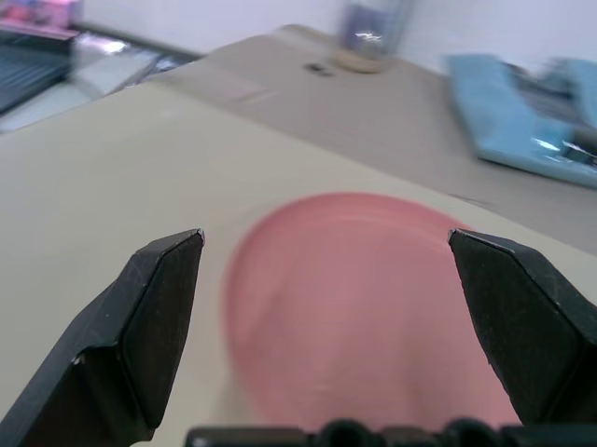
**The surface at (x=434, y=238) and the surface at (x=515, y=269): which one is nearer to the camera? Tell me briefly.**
Closer: the surface at (x=515, y=269)

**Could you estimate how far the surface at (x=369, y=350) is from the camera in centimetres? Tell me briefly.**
Maybe 19.3cm.

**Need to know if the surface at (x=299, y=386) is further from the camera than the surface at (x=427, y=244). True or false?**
false

